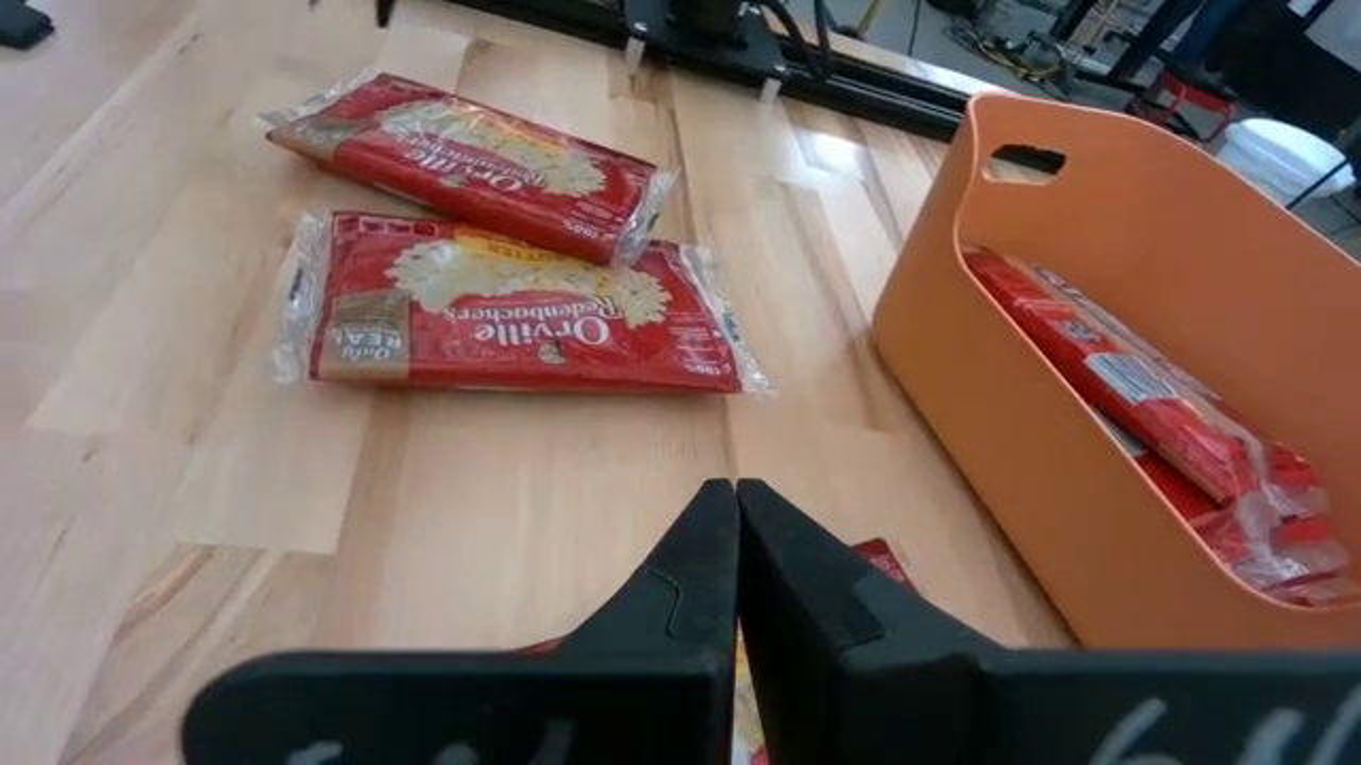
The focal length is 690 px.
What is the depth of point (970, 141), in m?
0.283
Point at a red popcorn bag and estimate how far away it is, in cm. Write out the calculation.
Location: (513, 177)
Opposite edges: (304, 104), (652, 225)
Apparent span = sqrt((652 - 304)**2 + (225 - 104)**2) = 368 px
Real span ~ 17.1 cm
Depth = focal length * real span / apparent span = 690 * 17.1 / 368 = 32.1 cm
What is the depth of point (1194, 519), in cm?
25.4
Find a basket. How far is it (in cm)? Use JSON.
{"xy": [1202, 264], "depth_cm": 34.7}
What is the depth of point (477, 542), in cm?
21.8
